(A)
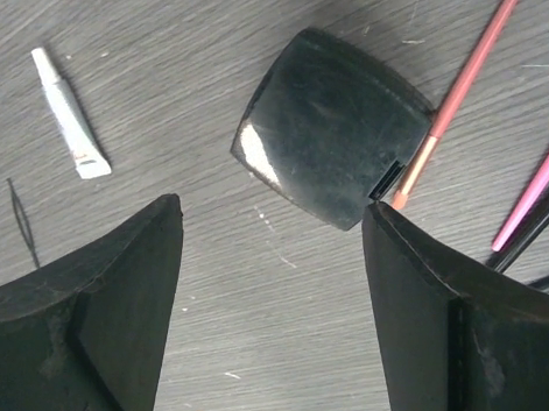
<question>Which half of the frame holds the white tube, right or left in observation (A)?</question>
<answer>left</answer>
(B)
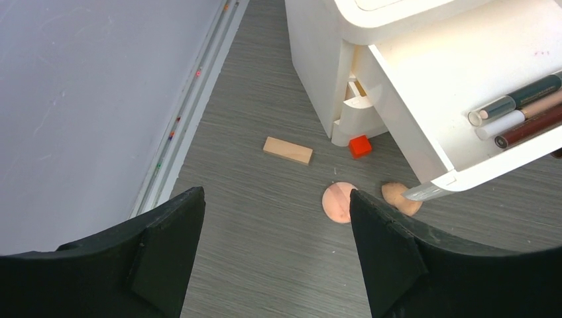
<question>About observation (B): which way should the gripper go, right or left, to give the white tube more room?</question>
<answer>left</answer>
